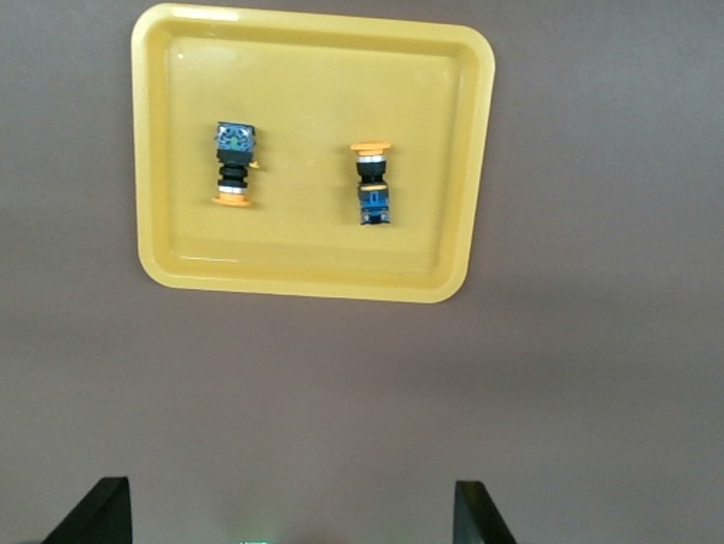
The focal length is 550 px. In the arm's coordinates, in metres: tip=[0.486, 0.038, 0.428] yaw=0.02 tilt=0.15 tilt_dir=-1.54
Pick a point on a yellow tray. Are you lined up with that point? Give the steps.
Yellow tray: at (303, 257)
Going straight down, the gripper lands at: (319, 241)
Gap right in the picture ≈ -0.017 m
Gap up in the picture ≈ -0.017 m
Picture right, in the arm's axes = (cos(yaw), sin(yaw)) = (cos(0.02), sin(0.02)) = (1.000, 0.020)
Picture up, in the arm's axes = (-sin(yaw), cos(yaw)) = (-0.020, 1.000)
Move = gap right · picture right + gap up · picture up = -0.017 · (1.000, 0.020) + (-0.017) · (-0.020, 1.000) = (-0.017, -0.017) m
New position = tip + move = (0.486, 0.038) + (-0.017, -0.017) = (0.469, 0.021) m
Length of the move = √((-0.017)² + (-0.017)²) = 0.024 m
Lined up (within 0.02 m)? 0.024 ≥ 0.02, so no
